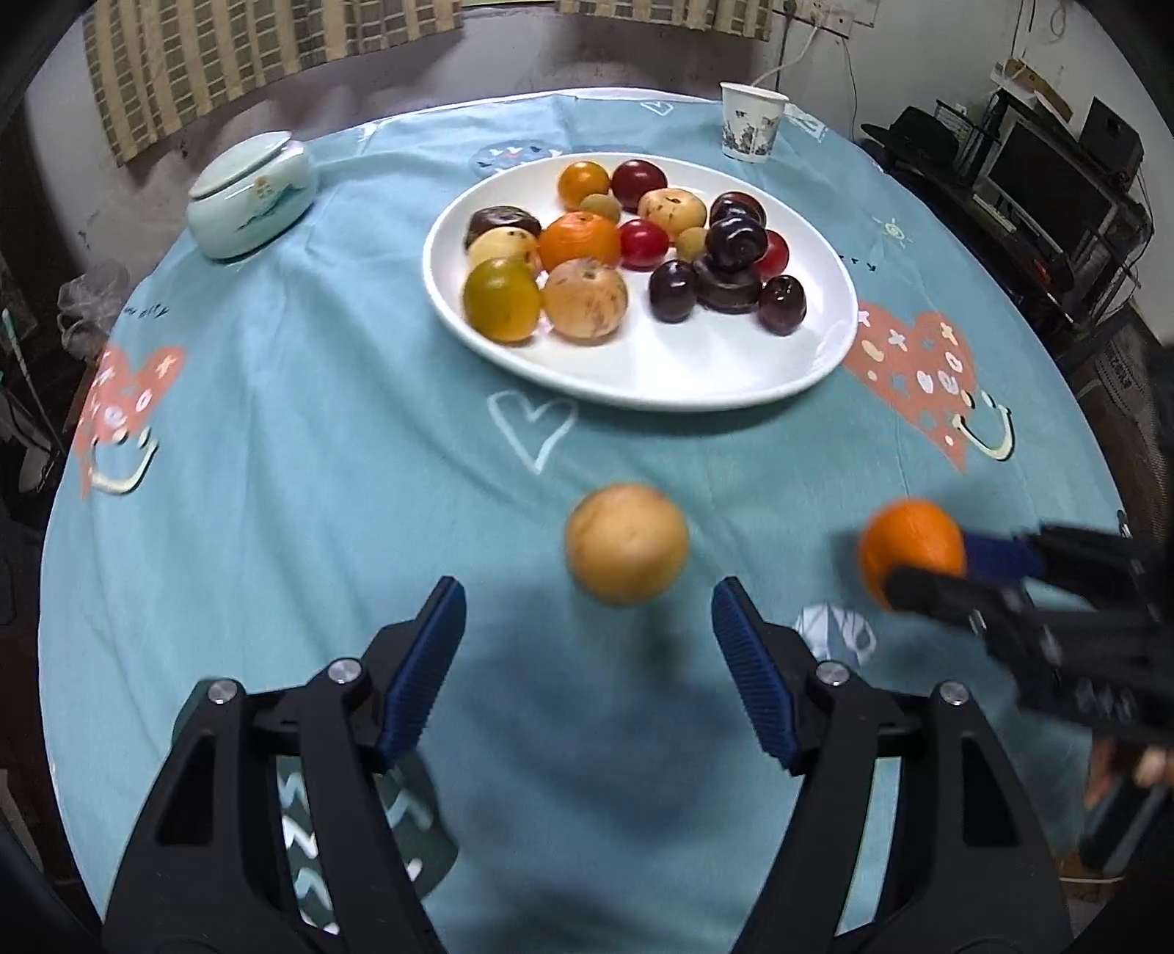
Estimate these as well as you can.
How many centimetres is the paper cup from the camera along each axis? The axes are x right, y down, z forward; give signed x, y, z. 16.2, -34.3, 33.1
